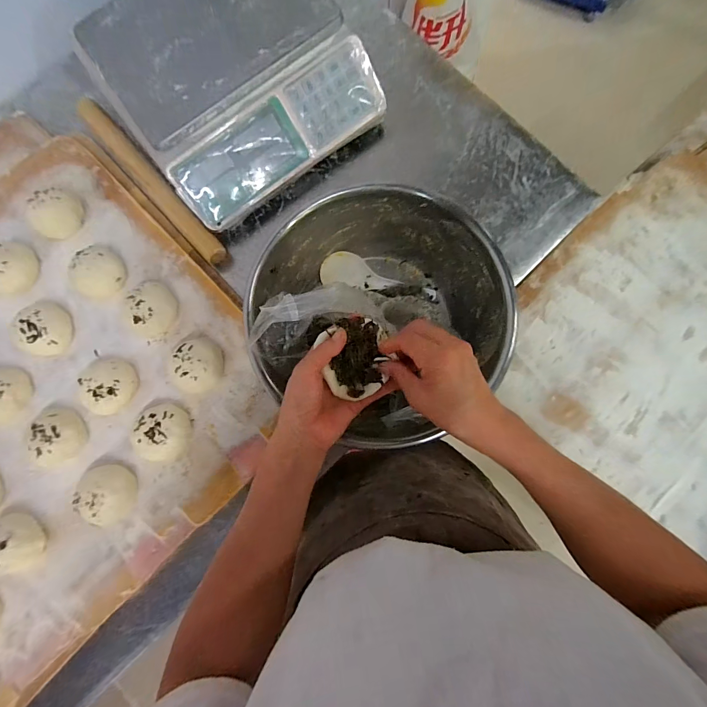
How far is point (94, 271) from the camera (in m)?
0.480
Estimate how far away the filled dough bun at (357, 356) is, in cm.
36.5
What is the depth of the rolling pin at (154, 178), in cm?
54.0
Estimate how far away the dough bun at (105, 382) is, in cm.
48.3
